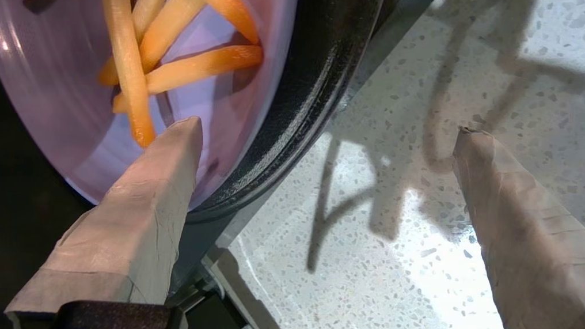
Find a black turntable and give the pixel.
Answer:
(315, 91)

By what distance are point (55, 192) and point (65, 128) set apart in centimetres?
10.2

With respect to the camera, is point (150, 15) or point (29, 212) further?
point (29, 212)

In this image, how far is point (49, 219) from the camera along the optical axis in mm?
270

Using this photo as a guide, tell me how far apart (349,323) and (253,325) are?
8.3 cm

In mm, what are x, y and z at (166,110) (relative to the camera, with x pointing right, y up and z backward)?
(-62, 26, -181)

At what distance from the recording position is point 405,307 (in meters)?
0.210

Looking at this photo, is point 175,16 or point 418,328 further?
point 418,328

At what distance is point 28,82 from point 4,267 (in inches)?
4.84

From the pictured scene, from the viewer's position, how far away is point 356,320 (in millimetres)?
232

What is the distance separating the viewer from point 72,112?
20.7 centimetres

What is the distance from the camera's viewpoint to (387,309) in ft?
0.711

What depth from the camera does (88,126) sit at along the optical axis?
8.12 inches

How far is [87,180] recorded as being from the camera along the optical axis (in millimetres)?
197

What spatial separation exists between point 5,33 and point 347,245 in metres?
0.219

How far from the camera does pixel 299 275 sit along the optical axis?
24.3 cm

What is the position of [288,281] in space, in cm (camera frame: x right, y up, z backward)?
(-0.3, -7.8, -24.9)
